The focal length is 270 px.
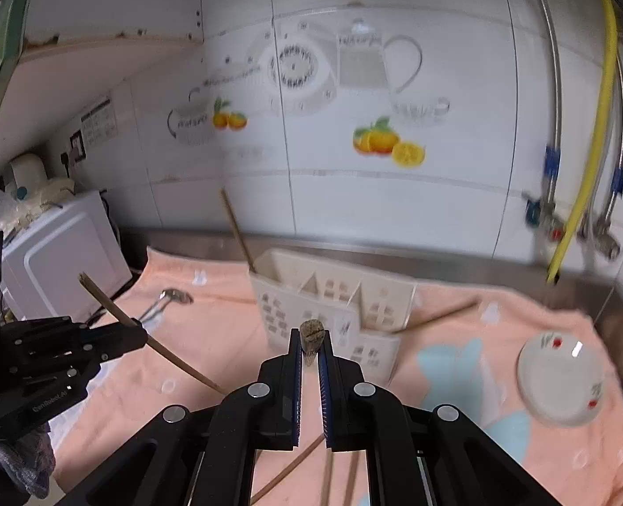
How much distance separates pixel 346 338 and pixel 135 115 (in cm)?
56.6

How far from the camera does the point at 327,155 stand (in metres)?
0.373

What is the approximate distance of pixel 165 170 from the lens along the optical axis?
471 mm

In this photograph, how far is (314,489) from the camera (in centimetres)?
21.1

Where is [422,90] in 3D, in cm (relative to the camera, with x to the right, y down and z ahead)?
(14.3, -21.1, 28.3)

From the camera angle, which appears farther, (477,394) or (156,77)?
(156,77)

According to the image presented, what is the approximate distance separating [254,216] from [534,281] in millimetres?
492

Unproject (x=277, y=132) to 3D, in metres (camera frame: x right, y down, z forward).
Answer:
(-0.049, -0.180, 0.375)

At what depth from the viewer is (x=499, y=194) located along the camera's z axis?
1.031 feet

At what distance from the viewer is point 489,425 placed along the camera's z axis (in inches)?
9.48

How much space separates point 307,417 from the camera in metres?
0.295

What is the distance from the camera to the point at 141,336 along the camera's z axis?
16.4 centimetres

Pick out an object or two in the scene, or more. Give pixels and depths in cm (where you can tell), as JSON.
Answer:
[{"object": "small white saucer", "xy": [561, 380]}, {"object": "cream plastic utensil caddy", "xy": [307, 305], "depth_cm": 28.9}]

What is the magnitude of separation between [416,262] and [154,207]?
1.777 ft

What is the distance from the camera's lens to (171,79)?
36.1 cm

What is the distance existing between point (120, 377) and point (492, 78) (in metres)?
0.701

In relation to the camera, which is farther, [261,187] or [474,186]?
[261,187]

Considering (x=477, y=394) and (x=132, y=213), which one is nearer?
(x=477, y=394)
